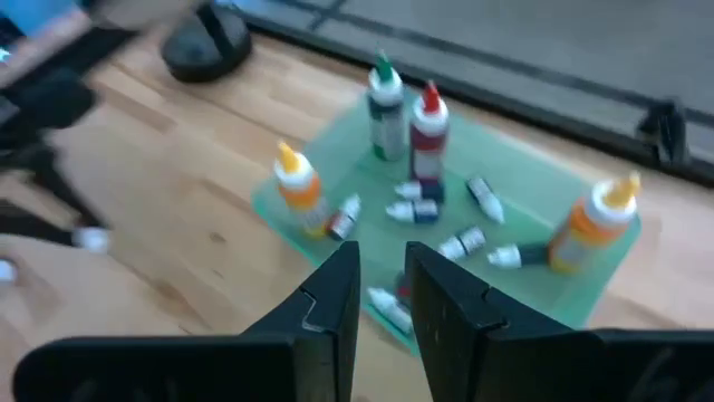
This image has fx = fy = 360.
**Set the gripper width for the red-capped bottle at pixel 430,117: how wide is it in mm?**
Approximately 30 mm.

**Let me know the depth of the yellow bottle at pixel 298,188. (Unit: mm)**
283 mm, roughly.

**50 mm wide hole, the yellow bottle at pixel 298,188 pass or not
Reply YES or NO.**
YES.

